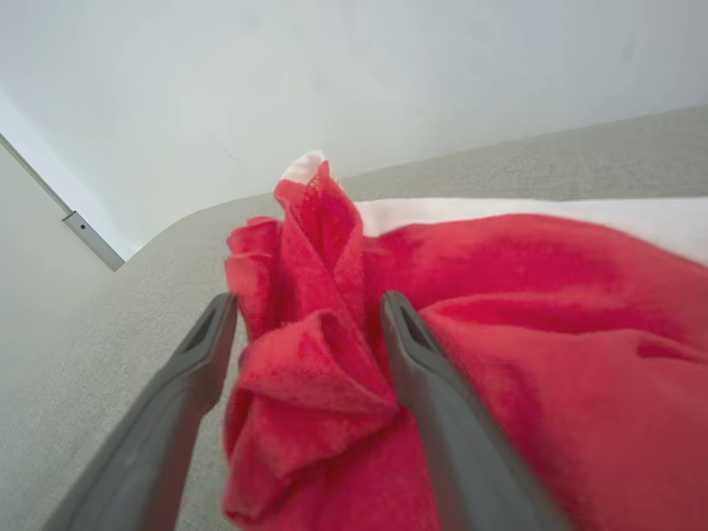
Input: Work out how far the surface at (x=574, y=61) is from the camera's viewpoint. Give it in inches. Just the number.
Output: 14.3
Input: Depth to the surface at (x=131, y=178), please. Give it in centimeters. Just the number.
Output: 76.3
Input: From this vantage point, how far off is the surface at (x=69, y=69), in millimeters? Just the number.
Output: 618
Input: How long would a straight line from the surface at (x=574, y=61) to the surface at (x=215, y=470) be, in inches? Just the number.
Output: 17.7
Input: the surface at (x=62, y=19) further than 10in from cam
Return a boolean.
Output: True
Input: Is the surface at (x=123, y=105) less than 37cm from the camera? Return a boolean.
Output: False
